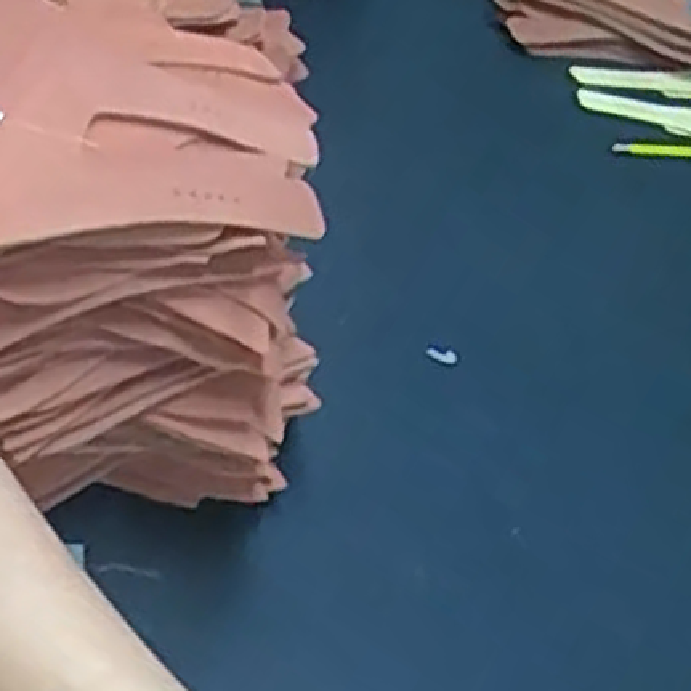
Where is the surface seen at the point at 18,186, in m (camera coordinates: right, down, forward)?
(-0.149, -0.073, 0.532)

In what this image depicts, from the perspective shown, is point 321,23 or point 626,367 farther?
point 321,23

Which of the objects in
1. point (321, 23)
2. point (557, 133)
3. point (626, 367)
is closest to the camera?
point (626, 367)

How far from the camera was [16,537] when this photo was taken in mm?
350

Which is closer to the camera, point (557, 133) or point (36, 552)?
point (36, 552)

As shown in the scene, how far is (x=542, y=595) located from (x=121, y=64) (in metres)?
0.36

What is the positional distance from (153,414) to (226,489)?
8.7 cm

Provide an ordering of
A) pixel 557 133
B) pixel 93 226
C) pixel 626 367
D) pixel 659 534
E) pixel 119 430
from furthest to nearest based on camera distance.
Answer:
pixel 557 133, pixel 626 367, pixel 659 534, pixel 119 430, pixel 93 226

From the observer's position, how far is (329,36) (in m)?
1.16

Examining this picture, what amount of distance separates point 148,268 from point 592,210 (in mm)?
529

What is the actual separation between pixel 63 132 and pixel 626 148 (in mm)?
562

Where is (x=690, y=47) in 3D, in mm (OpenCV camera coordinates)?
(311, -269, 1010)

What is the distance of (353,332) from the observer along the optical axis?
0.98 m

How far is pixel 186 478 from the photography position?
0.66 m

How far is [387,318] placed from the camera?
0.99m

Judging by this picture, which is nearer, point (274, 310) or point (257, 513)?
point (274, 310)

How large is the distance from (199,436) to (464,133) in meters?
0.58

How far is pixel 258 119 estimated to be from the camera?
57.5 centimetres

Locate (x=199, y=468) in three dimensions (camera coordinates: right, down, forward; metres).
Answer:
(-0.083, 0.070, 0.656)

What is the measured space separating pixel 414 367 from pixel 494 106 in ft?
0.98

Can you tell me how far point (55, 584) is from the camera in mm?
349

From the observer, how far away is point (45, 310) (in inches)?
22.13

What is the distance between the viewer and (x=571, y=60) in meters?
1.03
